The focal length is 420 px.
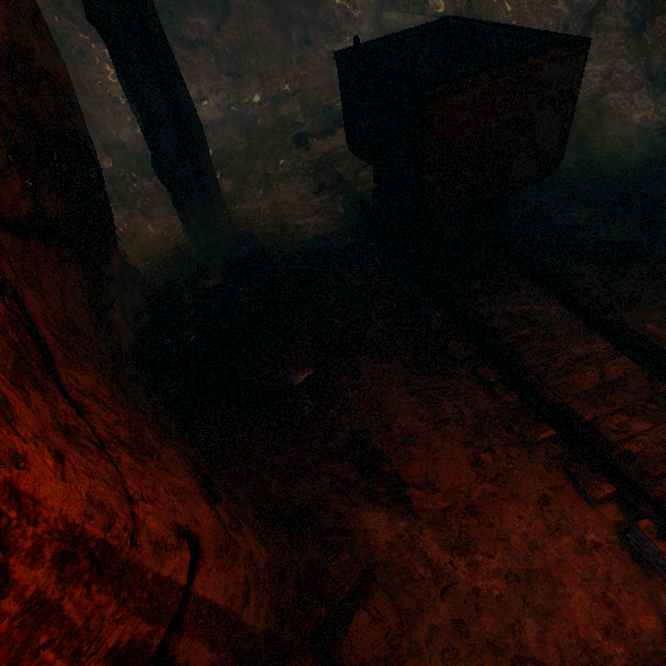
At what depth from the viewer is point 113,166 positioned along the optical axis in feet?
26.0

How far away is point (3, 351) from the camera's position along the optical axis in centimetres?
115

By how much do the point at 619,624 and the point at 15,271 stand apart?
9.48 ft

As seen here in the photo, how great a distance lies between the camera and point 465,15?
218 inches

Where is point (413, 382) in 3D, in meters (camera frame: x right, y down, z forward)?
(0.53, 0.35, 2.87)

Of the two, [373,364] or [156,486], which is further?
[373,364]

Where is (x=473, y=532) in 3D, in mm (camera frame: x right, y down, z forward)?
(683, 987, 2046)

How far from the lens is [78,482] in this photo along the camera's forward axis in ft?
3.39

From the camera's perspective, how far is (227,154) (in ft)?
21.5

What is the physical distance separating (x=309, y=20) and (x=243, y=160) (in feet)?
12.8

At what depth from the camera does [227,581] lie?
142cm

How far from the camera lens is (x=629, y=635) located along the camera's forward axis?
1729 millimetres

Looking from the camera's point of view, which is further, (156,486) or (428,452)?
(428,452)

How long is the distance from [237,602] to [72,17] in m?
9.11

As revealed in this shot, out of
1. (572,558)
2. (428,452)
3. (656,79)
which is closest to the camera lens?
(572,558)

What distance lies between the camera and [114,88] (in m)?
7.85

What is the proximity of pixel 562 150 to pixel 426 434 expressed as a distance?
2.09m

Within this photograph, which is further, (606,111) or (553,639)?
(606,111)

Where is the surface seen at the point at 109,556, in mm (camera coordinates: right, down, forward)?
(-584, 584, 1026)

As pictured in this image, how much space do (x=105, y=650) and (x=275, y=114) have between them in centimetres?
719

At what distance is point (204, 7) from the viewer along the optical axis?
24.7 feet

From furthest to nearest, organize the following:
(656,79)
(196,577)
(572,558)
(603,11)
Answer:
(603,11) > (656,79) > (572,558) > (196,577)

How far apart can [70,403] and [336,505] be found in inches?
56.4
